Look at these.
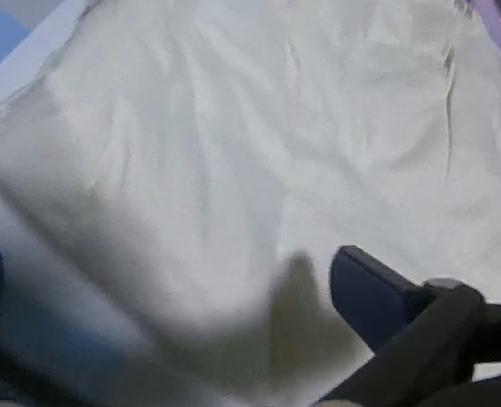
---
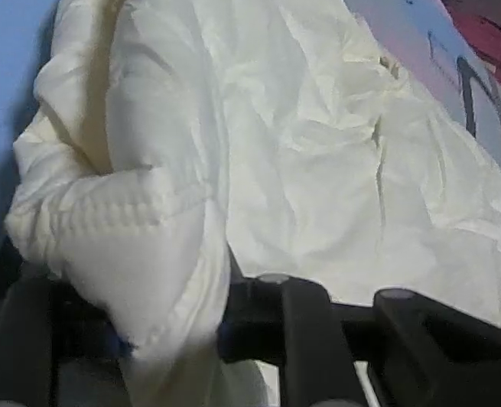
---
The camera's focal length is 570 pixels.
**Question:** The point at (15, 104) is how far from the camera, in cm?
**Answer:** 19.3 cm

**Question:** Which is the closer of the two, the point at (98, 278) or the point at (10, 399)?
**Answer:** the point at (10, 399)

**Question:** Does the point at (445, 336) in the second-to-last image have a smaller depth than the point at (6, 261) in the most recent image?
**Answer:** yep

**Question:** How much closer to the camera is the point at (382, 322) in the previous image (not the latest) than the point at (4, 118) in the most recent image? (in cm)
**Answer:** 6.5 cm

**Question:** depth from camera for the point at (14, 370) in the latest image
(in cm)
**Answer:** 7.1 cm

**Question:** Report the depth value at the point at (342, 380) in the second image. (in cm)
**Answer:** 7.5 cm

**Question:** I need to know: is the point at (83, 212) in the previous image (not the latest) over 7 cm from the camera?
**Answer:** yep

